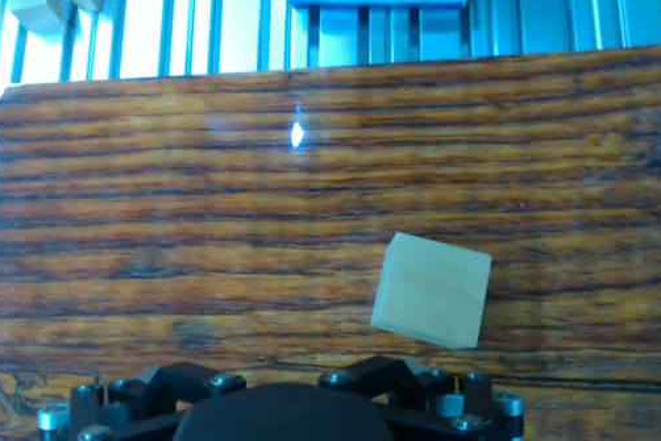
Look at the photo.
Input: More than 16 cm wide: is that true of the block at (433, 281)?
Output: no
